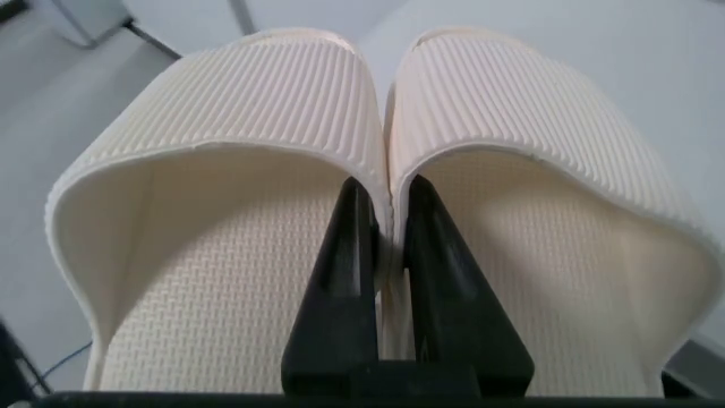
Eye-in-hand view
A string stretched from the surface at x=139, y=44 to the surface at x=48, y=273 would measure 1.07 m.
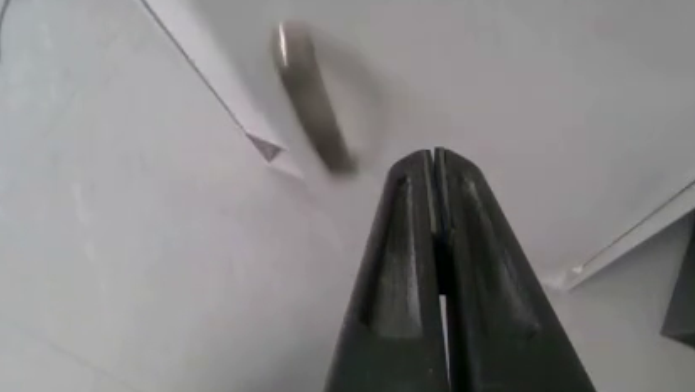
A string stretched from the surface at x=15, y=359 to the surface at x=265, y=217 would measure 0.54 m.
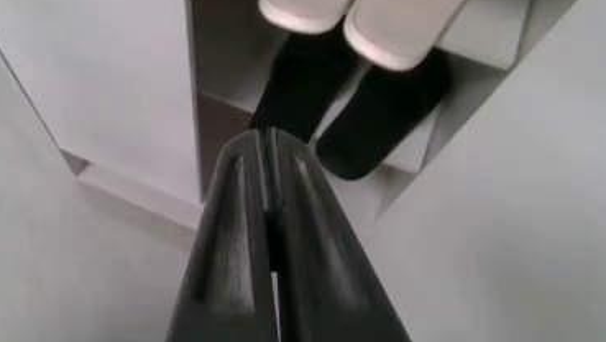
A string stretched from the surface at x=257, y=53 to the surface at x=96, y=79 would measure 0.23 m.
